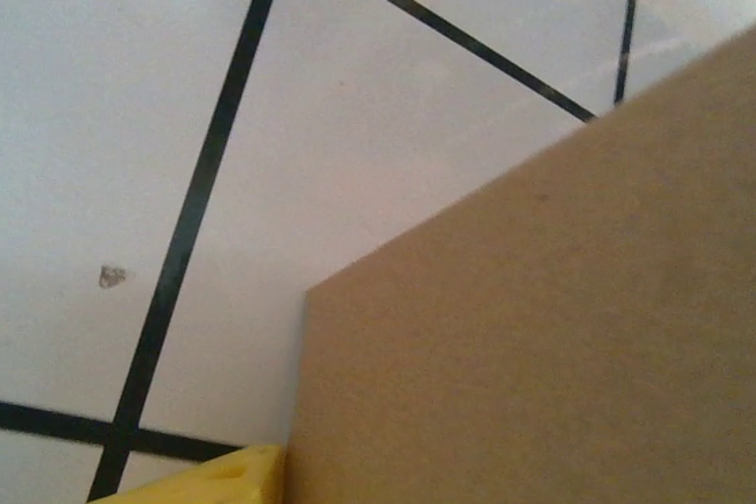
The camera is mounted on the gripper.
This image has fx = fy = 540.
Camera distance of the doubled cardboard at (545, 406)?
5.2 centimetres.
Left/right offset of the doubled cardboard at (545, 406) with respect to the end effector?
1.7 centimetres right.
